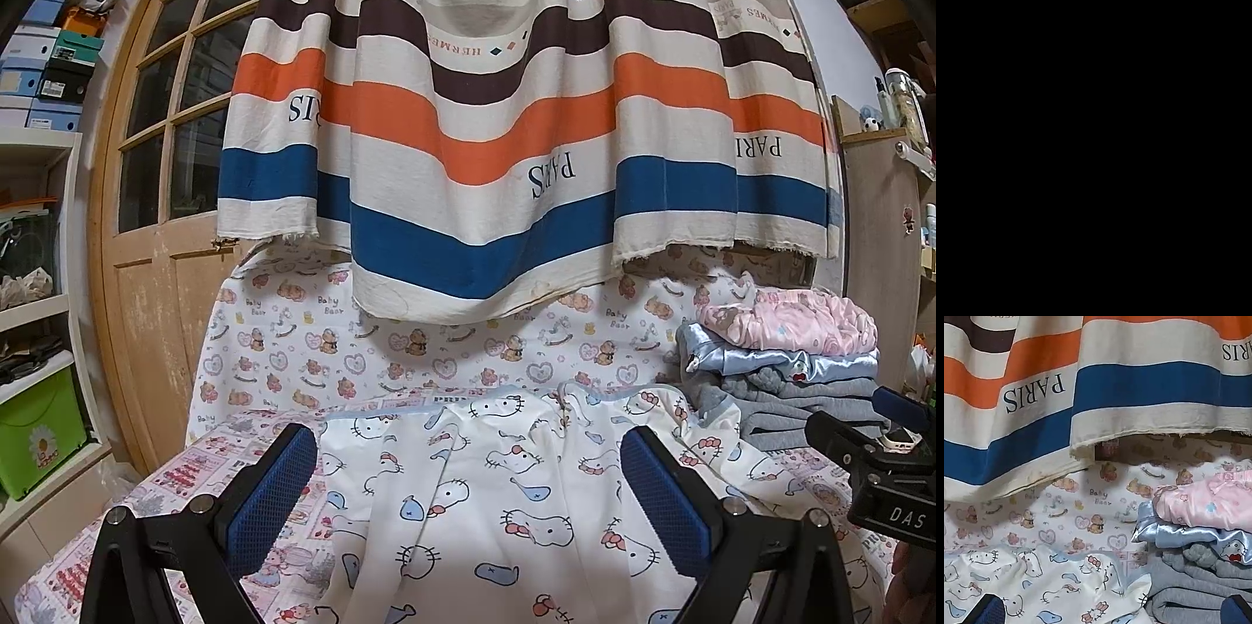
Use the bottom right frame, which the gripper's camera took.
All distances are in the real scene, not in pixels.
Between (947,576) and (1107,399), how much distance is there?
34.5 cm

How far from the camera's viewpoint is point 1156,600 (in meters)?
0.23

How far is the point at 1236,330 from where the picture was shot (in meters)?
0.41

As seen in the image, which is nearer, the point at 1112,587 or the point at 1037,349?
the point at 1112,587

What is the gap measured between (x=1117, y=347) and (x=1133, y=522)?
0.29m

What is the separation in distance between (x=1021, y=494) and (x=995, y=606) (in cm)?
38.8

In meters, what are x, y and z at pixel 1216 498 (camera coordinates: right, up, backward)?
(0.122, -0.026, -0.250)

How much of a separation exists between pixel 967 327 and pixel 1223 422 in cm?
51.8

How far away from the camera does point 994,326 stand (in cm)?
46.7

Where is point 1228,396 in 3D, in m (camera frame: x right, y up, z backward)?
(0.240, 0.150, -0.435)

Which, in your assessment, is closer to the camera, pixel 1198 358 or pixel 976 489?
pixel 1198 358

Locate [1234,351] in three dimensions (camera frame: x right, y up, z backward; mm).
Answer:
(258, 247, -425)

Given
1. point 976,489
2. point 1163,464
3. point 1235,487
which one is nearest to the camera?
point 1235,487

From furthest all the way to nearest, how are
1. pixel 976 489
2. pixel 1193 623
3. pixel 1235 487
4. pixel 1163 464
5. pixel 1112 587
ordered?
1. pixel 1163 464
2. pixel 976 489
3. pixel 1112 587
4. pixel 1235 487
5. pixel 1193 623

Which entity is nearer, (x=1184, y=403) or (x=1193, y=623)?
(x=1193, y=623)

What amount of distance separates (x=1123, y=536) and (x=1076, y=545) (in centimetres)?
8.7

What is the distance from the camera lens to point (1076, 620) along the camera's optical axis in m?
0.24

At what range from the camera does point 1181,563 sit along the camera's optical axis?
0.904 feet

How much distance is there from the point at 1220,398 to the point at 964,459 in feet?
1.43

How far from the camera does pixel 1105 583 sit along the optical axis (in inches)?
11.54

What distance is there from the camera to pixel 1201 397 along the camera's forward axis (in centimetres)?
35.5

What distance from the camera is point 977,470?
0.40 meters

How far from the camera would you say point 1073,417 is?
1.171 ft
